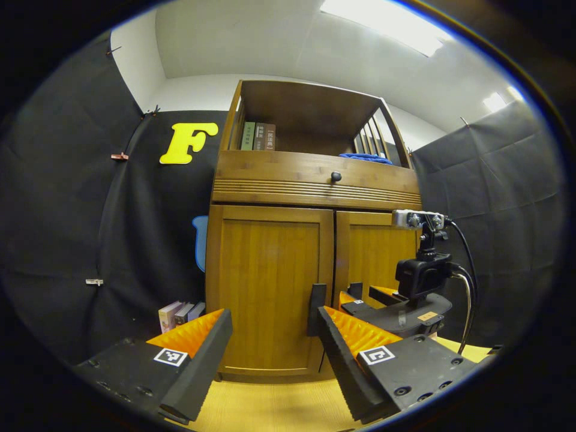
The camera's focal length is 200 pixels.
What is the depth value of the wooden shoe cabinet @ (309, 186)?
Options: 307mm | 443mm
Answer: 443mm
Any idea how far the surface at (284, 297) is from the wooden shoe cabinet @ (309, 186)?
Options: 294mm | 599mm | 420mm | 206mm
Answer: 294mm
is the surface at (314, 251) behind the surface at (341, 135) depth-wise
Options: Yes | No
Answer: No
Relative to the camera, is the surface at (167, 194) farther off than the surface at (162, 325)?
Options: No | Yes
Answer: Yes
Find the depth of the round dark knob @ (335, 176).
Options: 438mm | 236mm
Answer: 438mm
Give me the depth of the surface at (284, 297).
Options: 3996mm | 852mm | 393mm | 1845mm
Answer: 393mm
